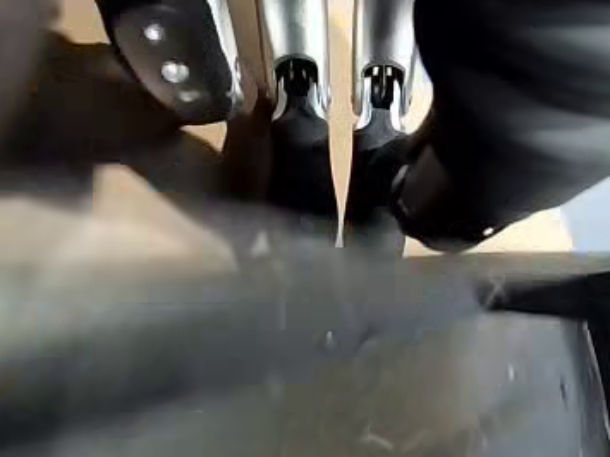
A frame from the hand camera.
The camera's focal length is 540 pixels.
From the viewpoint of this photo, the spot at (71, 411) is 12 centimeters away.
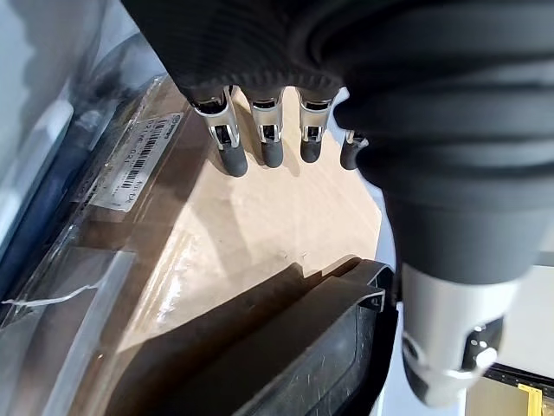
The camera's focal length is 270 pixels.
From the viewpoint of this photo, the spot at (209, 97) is 10 centimeters away.
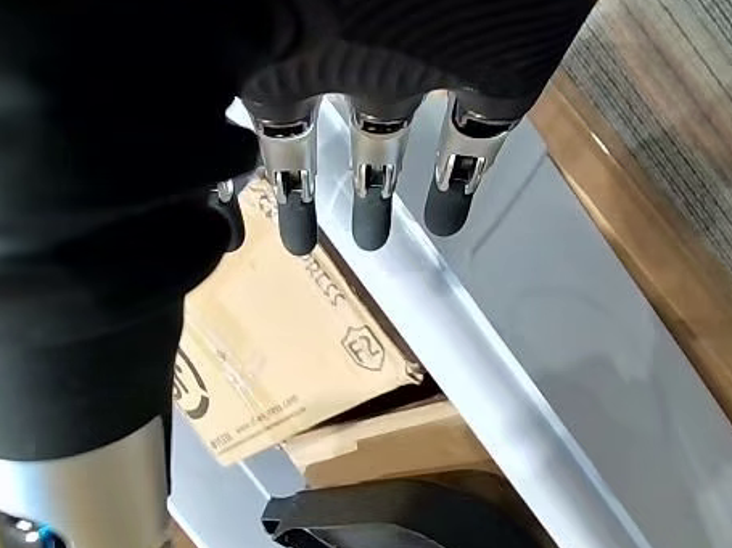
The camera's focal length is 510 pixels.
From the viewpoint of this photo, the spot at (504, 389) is 19 centimeters away.
